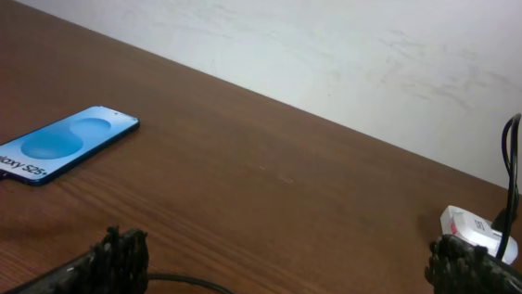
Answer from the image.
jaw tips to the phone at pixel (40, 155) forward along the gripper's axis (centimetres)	21.0
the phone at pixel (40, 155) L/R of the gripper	left
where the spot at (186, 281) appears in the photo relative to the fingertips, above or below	below
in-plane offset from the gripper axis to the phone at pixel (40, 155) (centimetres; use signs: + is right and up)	[-27.5, -8.1]
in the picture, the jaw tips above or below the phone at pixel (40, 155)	below
